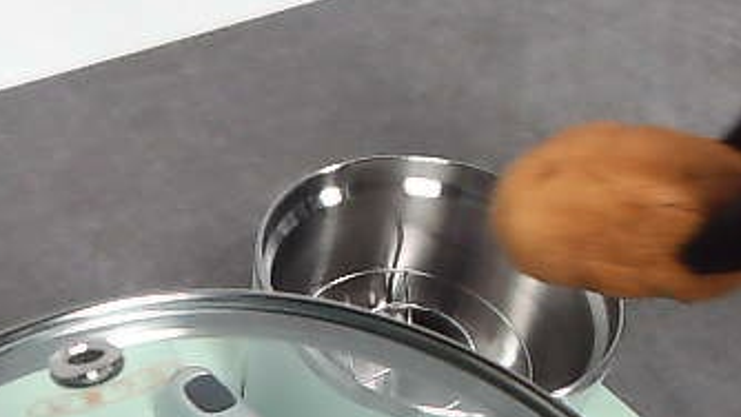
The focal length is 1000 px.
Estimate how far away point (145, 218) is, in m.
0.659
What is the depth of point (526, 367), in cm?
47.1
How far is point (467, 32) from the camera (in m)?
0.865
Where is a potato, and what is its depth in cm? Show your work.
Pixel: (600, 207)
Opposite edges: (620, 296), (632, 128)
Apparent size = sqrt((632 - 620)^2 + (296 - 128)^2) = 168 px
True size: about 4.8 cm
Depth = focal length * true size / apparent size = 1000 * 4.8 / 168 = 28.6 cm
